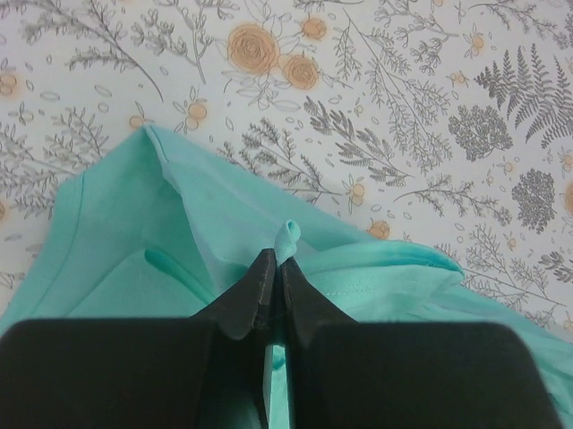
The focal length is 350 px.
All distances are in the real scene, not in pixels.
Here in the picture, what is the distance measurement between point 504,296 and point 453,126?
0.17 metres

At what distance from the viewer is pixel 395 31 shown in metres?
0.30

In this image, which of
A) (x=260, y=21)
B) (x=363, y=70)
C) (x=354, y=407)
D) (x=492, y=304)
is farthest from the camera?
(x=492, y=304)

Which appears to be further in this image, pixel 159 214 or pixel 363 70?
pixel 363 70

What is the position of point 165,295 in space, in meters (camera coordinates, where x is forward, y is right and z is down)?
(0.231, -0.075, 0.051)

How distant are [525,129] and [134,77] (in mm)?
354

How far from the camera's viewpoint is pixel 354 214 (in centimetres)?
28.3

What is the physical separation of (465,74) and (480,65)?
2.1 centimetres

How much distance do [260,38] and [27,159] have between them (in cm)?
18.2

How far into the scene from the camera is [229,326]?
0.07 meters

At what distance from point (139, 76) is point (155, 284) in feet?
0.47

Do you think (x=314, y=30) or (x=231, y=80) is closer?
(x=231, y=80)

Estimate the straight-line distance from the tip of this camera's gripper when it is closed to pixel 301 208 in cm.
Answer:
11.6

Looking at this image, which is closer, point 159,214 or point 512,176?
point 159,214

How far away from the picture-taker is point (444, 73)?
314mm

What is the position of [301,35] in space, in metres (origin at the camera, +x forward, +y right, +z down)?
(0.275, 0.017, -0.144)

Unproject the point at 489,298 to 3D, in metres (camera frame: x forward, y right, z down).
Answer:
(0.315, 0.190, 0.074)

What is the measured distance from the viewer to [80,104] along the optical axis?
229mm

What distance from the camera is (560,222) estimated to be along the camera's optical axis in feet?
1.14

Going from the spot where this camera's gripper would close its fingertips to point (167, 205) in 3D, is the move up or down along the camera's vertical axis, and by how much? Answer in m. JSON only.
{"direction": "up", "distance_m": 0.027}

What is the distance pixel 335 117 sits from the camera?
28.1 cm

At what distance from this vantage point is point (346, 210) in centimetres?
28.1

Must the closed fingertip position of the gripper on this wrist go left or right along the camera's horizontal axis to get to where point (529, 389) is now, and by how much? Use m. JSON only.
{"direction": "right", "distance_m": 0.022}

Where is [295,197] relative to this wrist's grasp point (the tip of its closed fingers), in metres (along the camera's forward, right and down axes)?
(0.114, 0.013, -0.033)

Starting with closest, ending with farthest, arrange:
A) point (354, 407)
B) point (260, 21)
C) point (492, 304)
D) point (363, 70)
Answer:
point (354, 407)
point (260, 21)
point (363, 70)
point (492, 304)

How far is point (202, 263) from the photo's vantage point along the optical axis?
239mm

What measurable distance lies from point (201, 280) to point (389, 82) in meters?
0.22
